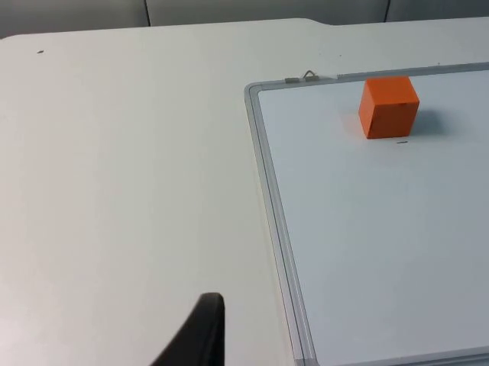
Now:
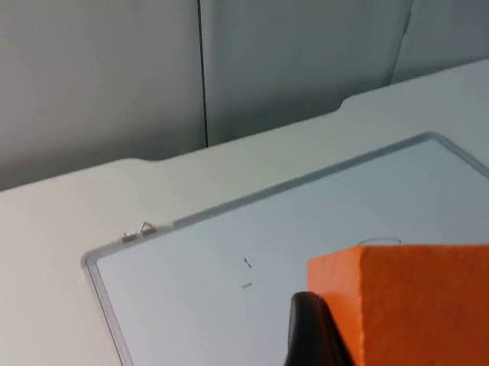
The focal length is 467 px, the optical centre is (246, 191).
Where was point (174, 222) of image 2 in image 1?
[338, 76]
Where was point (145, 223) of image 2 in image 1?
[309, 71]
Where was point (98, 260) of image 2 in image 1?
[260, 92]
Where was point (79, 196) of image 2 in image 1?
[252, 41]
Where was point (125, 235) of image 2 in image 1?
[289, 77]
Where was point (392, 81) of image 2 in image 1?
out of view
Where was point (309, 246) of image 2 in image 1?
[480, 124]
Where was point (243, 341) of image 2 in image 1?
[387, 185]
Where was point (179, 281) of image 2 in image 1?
[333, 124]
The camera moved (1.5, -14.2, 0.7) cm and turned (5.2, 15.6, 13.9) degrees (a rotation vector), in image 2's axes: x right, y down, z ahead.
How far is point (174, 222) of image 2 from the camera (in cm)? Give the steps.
In image 1: (338, 76)
Lens distortion: small
With the camera's turn undone = (338, 76) rotated by (-5.2, -15.6, -13.9) degrees = (186, 118)
Shift in y = 118 - 222 = -104 px
Pixels from centre = 118 - 191 = -73 px
Depth = (focal length · move down - pixels from centre · move ahead) / shift = (467 · (-14.2) - (-73) · 0.7) / (-104) = (-6631.4 - (-51.1)) / (-104) = -6580.3 / (-104) = 63.3 cm
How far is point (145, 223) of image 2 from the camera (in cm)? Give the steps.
In image 1: (309, 71)
Lens distortion: small
With the camera's turn undone = (309, 71) rotated by (-5.2, -15.6, -13.9) degrees = (157, 118)
Shift in y = 118 - 223 = -105 px
Pixels from centre = 118 - 191 = -73 px
Depth = (focal length · move down - pixels from centre · move ahead) / shift = (467 · (-14.2) - (-73) · 0.7) / (-105) = (-6631.4 - (-51.1)) / (-105) = -6580.3 / (-105) = 62.7 cm
